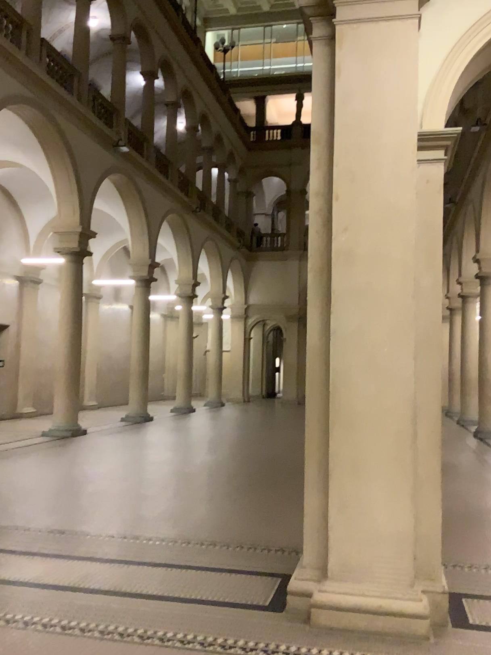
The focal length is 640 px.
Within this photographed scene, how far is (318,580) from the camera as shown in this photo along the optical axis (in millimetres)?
4117

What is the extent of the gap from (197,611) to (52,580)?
1.19m

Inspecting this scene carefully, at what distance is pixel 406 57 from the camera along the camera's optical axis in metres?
4.20

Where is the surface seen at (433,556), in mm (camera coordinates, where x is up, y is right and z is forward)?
(-1427, 1171, 4013)

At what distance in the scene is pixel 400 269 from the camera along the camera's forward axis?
13.5ft

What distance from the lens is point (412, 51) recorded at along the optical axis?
4.20 metres

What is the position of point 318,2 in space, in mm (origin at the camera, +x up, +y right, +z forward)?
(2269, 511, 4474)

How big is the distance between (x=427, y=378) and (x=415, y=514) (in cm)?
86

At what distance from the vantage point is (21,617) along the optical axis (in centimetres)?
409

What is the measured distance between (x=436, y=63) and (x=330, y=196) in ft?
3.80

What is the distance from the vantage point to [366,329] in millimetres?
4135

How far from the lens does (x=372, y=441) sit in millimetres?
4071

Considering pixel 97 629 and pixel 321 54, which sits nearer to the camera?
pixel 97 629

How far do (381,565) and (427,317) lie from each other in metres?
1.59

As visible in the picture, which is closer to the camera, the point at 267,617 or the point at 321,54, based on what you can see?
the point at 267,617

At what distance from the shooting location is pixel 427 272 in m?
4.19

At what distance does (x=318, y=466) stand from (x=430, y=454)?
713 millimetres

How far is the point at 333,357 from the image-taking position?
4.18 m

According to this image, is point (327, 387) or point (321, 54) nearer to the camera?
point (327, 387)

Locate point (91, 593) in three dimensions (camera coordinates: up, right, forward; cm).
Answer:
(-185, -107, 451)

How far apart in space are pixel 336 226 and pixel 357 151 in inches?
20.5
